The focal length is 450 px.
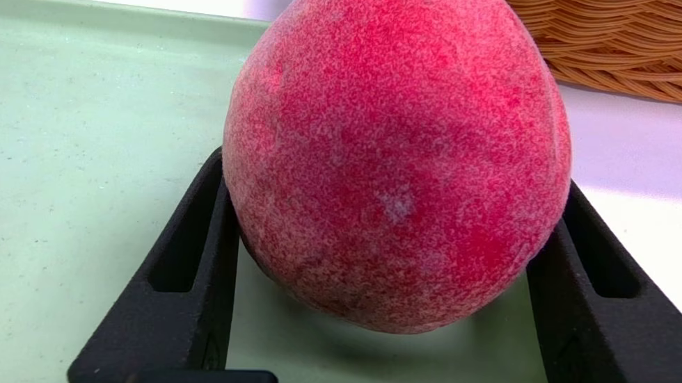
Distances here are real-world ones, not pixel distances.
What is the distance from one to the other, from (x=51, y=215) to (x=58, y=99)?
48mm

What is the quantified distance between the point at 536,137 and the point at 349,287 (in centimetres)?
4.1

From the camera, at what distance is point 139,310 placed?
7.5 centimetres

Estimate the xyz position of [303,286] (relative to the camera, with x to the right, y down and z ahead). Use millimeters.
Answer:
(-7, 18, 85)

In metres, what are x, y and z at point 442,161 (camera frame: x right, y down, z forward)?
(0.016, -0.005, 0.071)

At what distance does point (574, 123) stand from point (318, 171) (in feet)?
0.394

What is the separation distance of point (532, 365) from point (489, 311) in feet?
0.052

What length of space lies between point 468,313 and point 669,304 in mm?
33

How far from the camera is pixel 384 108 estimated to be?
70 millimetres

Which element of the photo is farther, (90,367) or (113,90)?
(113,90)

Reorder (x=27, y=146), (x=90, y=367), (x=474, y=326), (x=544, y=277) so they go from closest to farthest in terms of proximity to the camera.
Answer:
(x=90, y=367)
(x=544, y=277)
(x=474, y=326)
(x=27, y=146)

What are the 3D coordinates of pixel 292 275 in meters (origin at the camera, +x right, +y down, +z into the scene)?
(-0.009, 0.016, 0.085)

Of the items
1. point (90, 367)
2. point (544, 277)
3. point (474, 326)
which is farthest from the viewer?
point (474, 326)

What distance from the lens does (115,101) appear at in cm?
15.6

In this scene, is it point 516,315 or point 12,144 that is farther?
point 12,144

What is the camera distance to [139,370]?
0.066m

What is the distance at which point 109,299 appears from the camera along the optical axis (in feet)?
0.390

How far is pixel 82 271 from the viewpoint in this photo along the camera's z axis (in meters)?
0.123

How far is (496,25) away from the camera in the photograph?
0.075 m

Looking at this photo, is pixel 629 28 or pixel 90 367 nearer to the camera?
pixel 90 367

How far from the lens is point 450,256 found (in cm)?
7.5

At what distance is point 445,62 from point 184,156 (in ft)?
0.327

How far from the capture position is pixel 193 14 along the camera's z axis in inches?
6.53
